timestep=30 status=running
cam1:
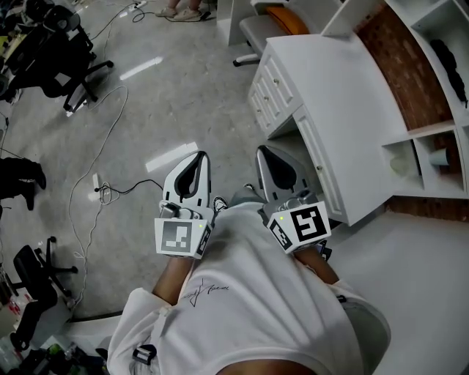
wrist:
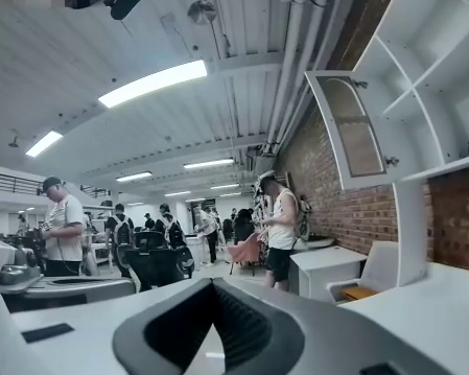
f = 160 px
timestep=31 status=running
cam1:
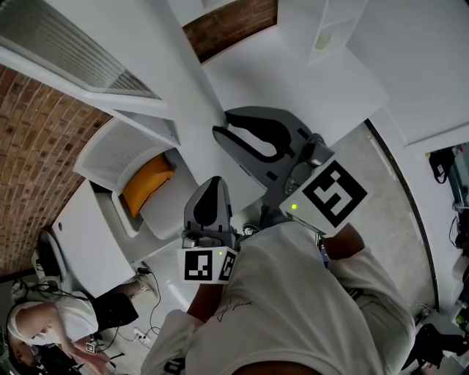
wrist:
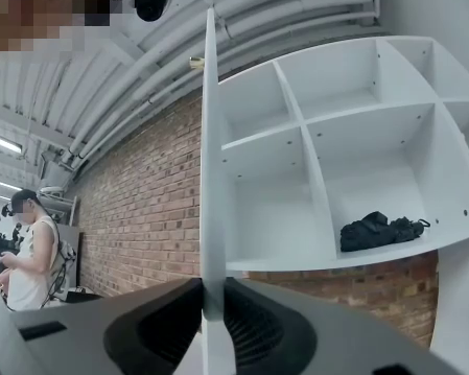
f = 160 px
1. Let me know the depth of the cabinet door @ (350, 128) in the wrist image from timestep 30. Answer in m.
0.66 m
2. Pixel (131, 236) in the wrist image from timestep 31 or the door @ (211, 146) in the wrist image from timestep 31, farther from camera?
pixel (131, 236) in the wrist image from timestep 31
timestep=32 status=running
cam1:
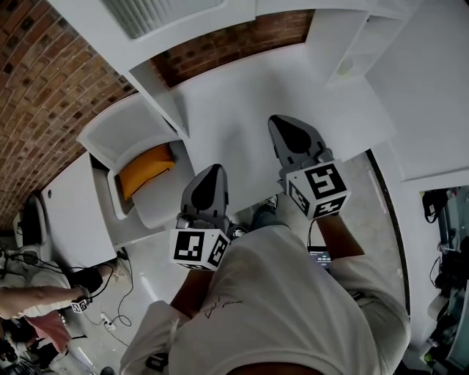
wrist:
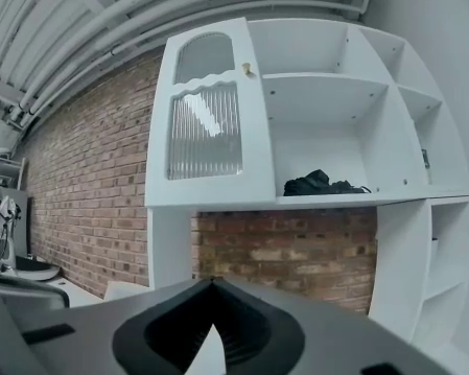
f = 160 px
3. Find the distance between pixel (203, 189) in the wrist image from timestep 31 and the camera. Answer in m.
0.12 m
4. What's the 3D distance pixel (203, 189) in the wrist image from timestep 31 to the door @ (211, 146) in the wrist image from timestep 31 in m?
0.04 m
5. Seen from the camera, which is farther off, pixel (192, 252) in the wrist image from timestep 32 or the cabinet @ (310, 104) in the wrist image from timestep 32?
pixel (192, 252) in the wrist image from timestep 32
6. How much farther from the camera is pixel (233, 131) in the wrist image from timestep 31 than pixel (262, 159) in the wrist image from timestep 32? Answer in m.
0.44 m
